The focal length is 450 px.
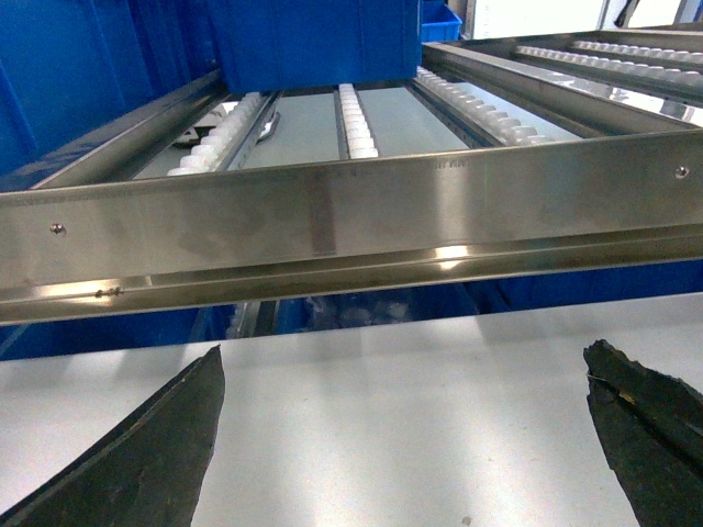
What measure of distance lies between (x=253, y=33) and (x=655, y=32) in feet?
2.792

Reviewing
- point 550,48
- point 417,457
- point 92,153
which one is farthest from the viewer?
point 550,48

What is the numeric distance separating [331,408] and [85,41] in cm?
47.1

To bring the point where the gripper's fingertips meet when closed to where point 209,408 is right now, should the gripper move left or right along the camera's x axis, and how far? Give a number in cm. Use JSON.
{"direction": "left", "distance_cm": 4.1}

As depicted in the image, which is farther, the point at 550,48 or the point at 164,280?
the point at 550,48

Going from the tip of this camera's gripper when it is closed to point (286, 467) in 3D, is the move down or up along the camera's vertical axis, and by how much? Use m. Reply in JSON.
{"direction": "down", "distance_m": 0.111}

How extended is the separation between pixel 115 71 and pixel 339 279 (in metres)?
0.430

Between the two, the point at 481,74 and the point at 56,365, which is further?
the point at 481,74

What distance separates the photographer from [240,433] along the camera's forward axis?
1.074ft

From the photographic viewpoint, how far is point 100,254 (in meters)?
0.289

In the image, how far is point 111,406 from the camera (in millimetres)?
353

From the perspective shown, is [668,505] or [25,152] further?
[25,152]

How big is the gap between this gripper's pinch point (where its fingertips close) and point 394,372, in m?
0.270

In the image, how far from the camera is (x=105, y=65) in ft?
1.689

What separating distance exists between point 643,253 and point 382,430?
0.231 meters

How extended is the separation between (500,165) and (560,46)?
1072 millimetres

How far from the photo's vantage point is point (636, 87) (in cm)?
69.3

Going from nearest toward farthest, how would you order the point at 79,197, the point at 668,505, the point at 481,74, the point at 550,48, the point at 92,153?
the point at 668,505 < the point at 79,197 < the point at 92,153 < the point at 481,74 < the point at 550,48

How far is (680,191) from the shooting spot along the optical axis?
0.295 metres

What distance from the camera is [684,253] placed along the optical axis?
0.325m

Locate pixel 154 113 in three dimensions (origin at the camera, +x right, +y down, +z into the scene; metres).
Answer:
(-0.234, -0.181, 0.500)

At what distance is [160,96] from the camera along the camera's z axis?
0.662 m

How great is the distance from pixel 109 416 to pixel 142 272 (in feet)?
0.434

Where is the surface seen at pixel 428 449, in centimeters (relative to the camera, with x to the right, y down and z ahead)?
(4.7, 12.3, 30.9)

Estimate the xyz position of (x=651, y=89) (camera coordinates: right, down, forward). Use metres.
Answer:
(0.435, -0.277, 0.663)

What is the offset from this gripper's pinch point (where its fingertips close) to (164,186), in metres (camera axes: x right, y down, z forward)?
(-0.126, -0.075, 0.163)

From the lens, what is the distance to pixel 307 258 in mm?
301
